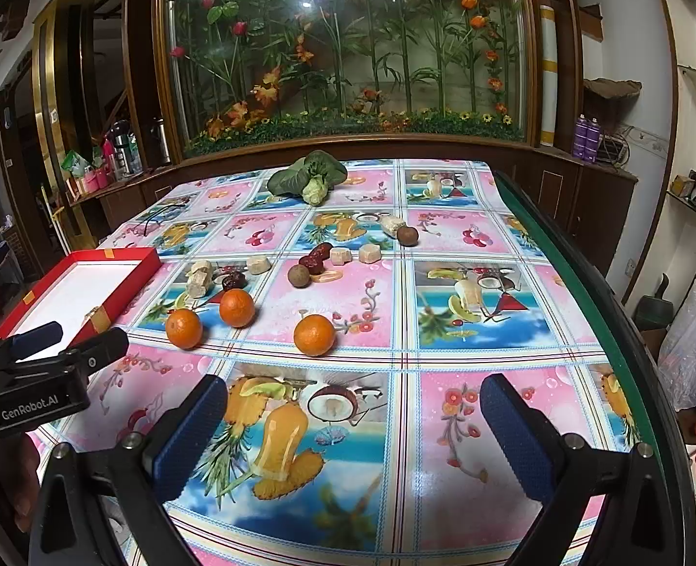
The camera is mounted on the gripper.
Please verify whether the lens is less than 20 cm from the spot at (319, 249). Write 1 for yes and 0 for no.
0
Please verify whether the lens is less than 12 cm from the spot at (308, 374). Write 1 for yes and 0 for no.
0
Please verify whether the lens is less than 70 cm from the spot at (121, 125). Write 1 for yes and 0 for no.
0
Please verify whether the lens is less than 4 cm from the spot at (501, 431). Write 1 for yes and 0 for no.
0
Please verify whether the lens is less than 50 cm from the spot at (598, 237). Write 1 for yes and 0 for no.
0
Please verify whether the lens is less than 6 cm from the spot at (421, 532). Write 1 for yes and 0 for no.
0
